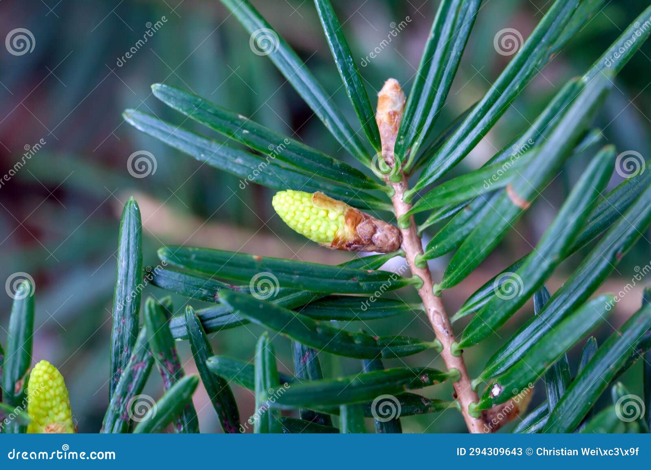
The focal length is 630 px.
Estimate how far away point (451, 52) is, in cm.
5.9
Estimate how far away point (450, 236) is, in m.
0.055
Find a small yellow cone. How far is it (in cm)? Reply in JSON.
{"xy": [335, 223], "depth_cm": 6.0}
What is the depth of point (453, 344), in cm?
6.1
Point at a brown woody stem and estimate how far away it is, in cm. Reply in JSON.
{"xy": [415, 248], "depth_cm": 6.2}
